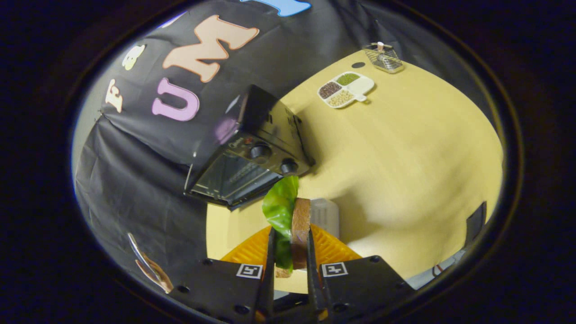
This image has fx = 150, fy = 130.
What's the depth to point 290,222 (centimeters)? Digits only. 11.8
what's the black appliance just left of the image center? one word Oven
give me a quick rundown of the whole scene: A fisheye wrist view looks over a pale yellow tabletop with a black appliance, a white sectioned dish and a small wire item near the far edge. The gripper at the bottom is holding something brown and bread-like with a green leaf. Black cloth hangs behind, with large colored letters on it.
If I drew a straight line from the wooden table at 405,171 to the clamped sandwich at 294,224, how long would it be (centimeters)? Digits only. 21.5
From where the camera stands, is the toaster oven at 252,153 or the clamped sandwich at 294,224 closer? clamped sandwich
Judging by depth only, is the divided dish at 345,90 nearer to the viewer than the wooden table at 405,171? True or false? False
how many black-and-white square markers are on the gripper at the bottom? There are two square markers on the gripper.
